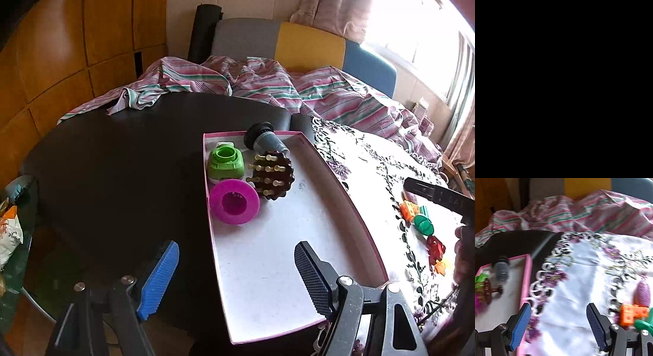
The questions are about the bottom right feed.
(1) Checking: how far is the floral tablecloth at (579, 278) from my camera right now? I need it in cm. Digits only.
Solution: 27.1
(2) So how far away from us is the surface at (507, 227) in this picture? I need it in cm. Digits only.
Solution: 60.8
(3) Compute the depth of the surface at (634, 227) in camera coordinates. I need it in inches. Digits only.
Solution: 16.7
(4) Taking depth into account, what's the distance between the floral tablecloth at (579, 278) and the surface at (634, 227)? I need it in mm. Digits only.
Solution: 398
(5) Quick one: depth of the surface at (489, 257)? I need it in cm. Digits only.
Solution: 40.7
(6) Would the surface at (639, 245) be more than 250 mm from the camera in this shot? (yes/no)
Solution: yes
